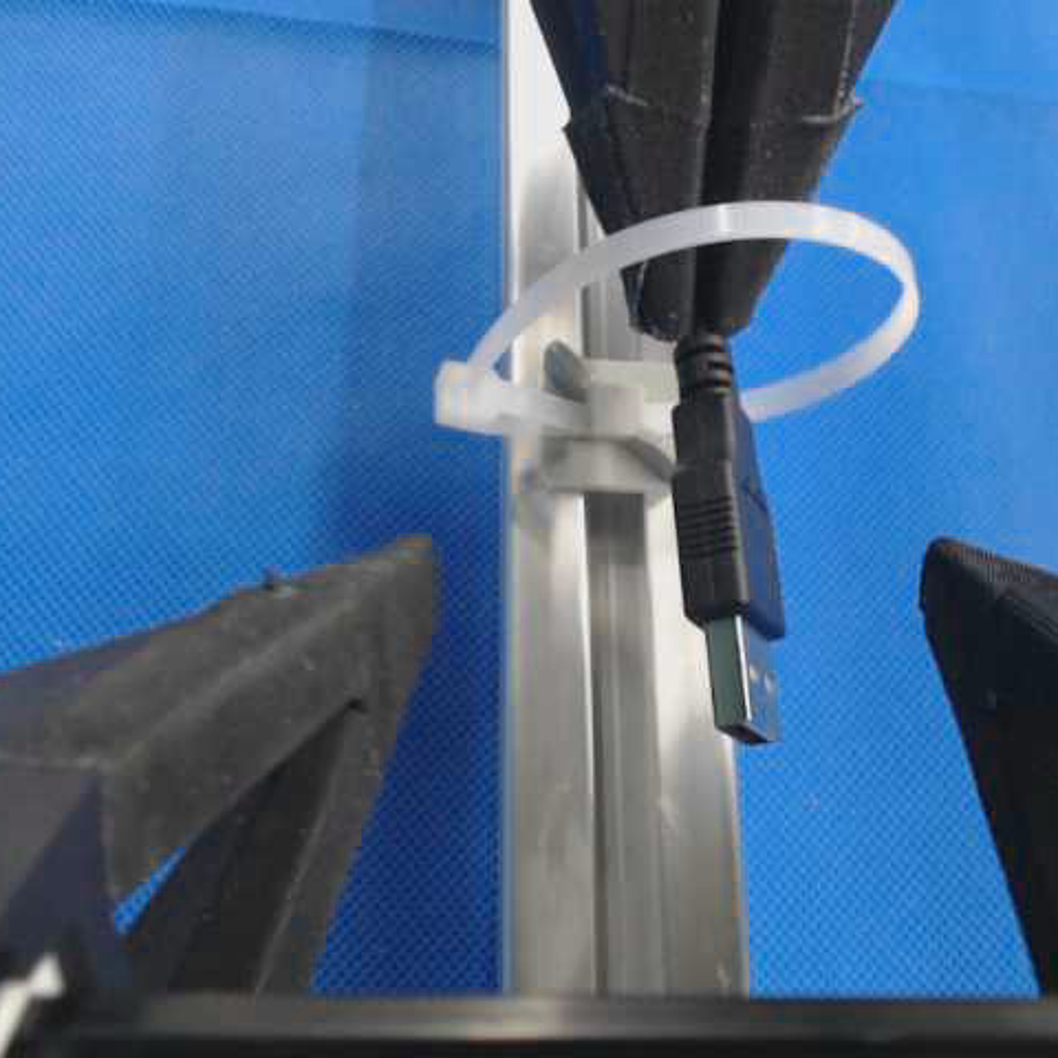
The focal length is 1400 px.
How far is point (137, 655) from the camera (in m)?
0.100
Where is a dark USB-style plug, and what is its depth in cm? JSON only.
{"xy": [730, 574], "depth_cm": 14.5}
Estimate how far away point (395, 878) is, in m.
0.189
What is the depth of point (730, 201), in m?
0.158
